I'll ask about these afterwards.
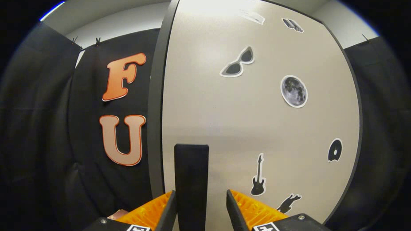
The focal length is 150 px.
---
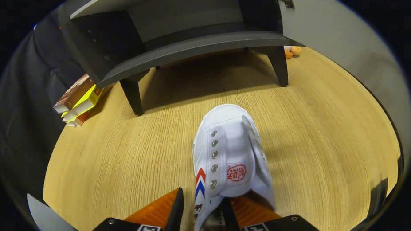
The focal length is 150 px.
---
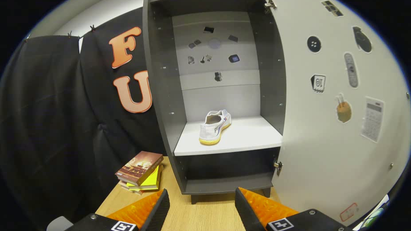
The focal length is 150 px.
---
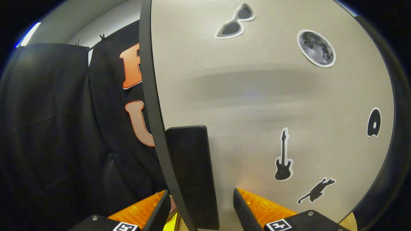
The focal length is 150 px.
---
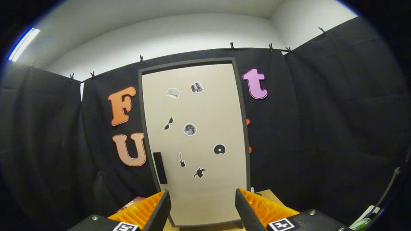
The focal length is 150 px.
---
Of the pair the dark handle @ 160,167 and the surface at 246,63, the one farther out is the surface at 246,63.
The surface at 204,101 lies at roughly 45.2 cm from the camera.
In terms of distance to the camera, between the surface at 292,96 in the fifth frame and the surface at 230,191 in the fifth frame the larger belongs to the surface at 292,96 in the fifth frame.
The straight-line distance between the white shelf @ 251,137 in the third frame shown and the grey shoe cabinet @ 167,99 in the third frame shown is 28.2 cm.
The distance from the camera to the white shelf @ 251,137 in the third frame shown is 42.1 cm.
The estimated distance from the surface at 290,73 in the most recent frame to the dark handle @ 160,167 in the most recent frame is 120.1 cm.
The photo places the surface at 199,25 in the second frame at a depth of 38.3 cm.
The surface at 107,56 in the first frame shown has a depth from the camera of 71.2 cm.
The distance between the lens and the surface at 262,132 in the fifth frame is 98.7 cm.
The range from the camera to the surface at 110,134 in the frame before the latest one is 74.1 cm.
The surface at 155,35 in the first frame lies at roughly 73.6 cm from the camera.
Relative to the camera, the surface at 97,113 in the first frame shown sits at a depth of 64.5 cm.
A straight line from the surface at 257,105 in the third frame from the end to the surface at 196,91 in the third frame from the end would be 27.5 cm long.
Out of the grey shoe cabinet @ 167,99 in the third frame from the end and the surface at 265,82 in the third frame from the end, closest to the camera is the grey shoe cabinet @ 167,99 in the third frame from the end.
